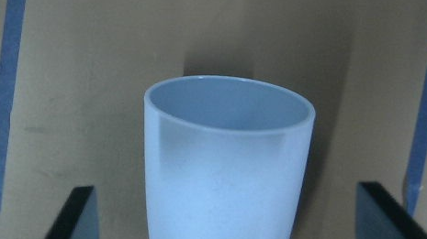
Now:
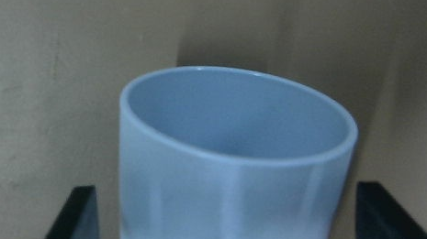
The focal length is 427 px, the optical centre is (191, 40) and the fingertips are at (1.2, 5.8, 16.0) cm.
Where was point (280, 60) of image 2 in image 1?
[262, 69]
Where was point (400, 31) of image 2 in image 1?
[354, 43]
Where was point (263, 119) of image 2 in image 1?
[250, 114]
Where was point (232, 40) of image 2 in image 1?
[225, 55]
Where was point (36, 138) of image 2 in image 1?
[75, 136]
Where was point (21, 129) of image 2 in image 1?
[64, 129]
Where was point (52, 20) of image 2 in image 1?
[88, 44]
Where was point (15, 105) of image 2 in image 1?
[59, 111]
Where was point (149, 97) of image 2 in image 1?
[164, 98]
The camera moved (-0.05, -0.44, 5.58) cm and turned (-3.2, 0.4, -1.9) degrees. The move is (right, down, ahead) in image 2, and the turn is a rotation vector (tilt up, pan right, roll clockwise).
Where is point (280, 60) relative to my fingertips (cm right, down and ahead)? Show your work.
In image 1: (262, 69)
Lens distortion: small
Corrected for the turn = (262, 69) rotated by (3.2, -0.4, 1.9) degrees = (258, 47)
Parallax in x = 258 - 280 = -22 px
Pixels from centre = 258 - 191 = 67 px
Depth = (focal length * move right - pixels from centre * move ahead) / parallax = (427 * (-0.05) - 67 * 5.58) / (-22) = (-21.35 - 373.86) / (-22) = -395.21 / (-22) = 18.0 cm
Right of the camera = (x - centre x) * depth / focal length = (280 - 191) * 18.0 / 427 = 3.8 cm
Down from the camera = (y - centre y) * depth / focal length = (60 - 40) * 18.0 / 427 = 0.8 cm
From the fingertips = (right, down, depth) - fingertips = (3.8, 0.8, 18.0) - (1.2, 5.8, 16.0) = (2.6, -5.0, 2.0) cm
Between the fingers? no
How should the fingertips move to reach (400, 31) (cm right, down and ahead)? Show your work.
In image 1: (354, 43)
Lens distortion: small
Corrected for the turn = (354, 43) rotated by (3.2, -0.4, 1.9) degrees = (351, 25)
Parallax in x = 351 - 400 = -49 px
Pixels from centre = 351 - 191 = 160 px
Depth = (focal length * move right - pixels from centre * move ahead) / parallax = (427 * (-0.05) - 160 * 5.58) / (-49) = (-21.35 - 892.8) / (-49) = -914.15 / (-49) = 18.7 cm
Right of the camera = (x - centre x) * depth / focal length = (400 - 191) * 18.7 / 427 = 9.2 cm
Down from the camera = (y - centre y) * depth / focal length = (31 - 40) * 18.7 / 427 = -0.4 cm
From the fingertips = (right, down, depth) - fingertips = (9.2, -0.4, 18.7) - (1.2, 5.8, 16.0) = (8.0, -6.2, 2.7) cm
Between the fingers? no
